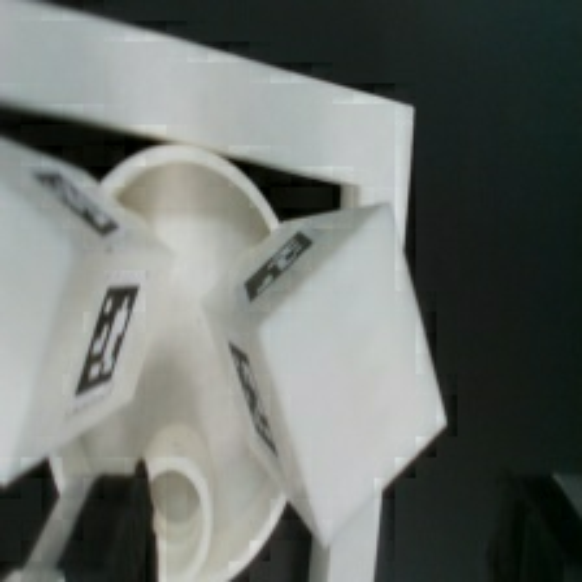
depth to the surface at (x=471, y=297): 20.5 cm
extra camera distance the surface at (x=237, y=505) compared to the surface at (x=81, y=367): 7.4 cm
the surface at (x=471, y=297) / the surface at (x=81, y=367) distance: 17.3 cm
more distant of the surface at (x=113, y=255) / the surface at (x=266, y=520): The surface at (x=266, y=520)
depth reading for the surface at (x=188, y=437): 17.2 cm
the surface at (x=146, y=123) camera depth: 14.6 cm
